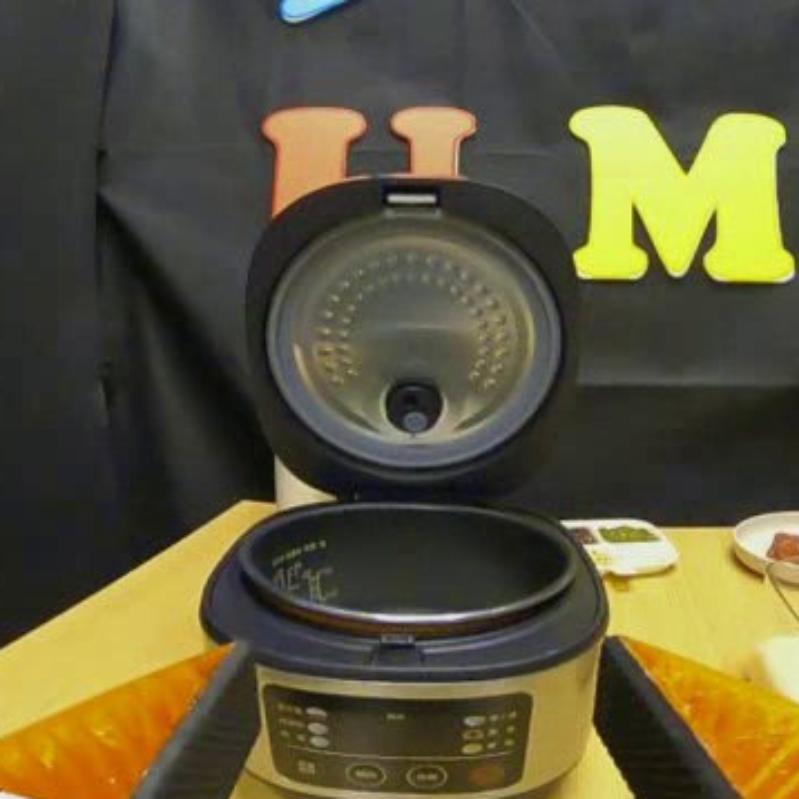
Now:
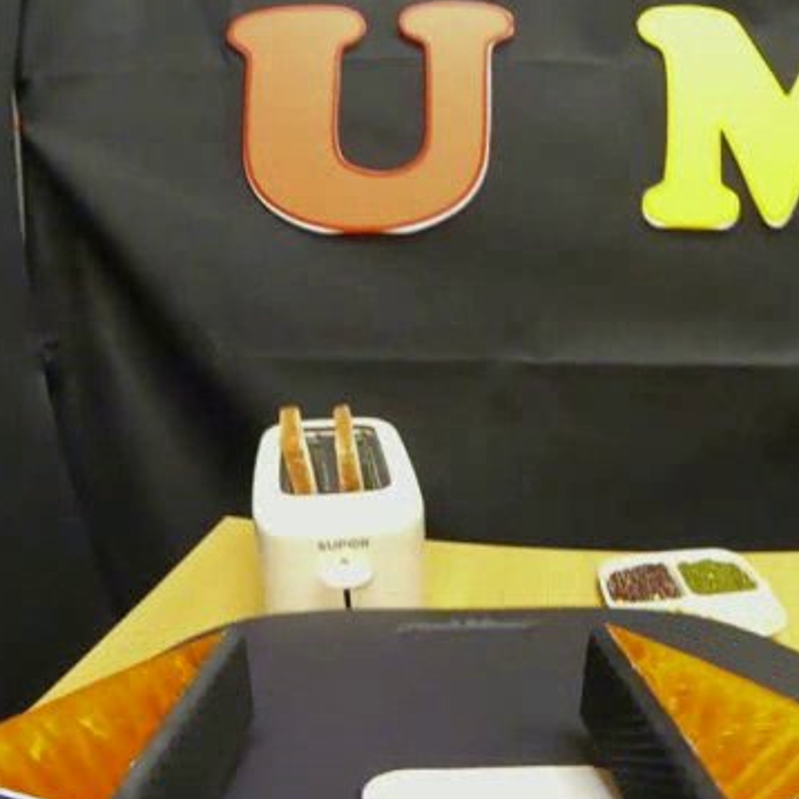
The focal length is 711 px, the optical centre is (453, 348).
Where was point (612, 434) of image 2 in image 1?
[552, 440]
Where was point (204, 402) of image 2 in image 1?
[228, 410]
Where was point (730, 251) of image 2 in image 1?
[642, 295]
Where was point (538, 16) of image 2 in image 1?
[495, 117]
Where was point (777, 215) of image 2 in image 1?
[678, 267]
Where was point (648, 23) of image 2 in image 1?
[577, 121]
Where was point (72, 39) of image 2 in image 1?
[139, 122]
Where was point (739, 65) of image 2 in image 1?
[648, 152]
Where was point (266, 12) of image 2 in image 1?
[292, 110]
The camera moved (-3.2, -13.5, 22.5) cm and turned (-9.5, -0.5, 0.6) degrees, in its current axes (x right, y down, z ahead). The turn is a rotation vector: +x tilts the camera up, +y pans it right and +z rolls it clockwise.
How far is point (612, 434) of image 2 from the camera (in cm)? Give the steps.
In image 1: (552, 440)
Lens distortion: too large to triangulate
Depth by eye ≈ 82.1 cm
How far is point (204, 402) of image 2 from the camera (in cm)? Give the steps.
In image 1: (228, 410)
Lens distortion: too large to triangulate
Depth by eye ≈ 81.8 cm
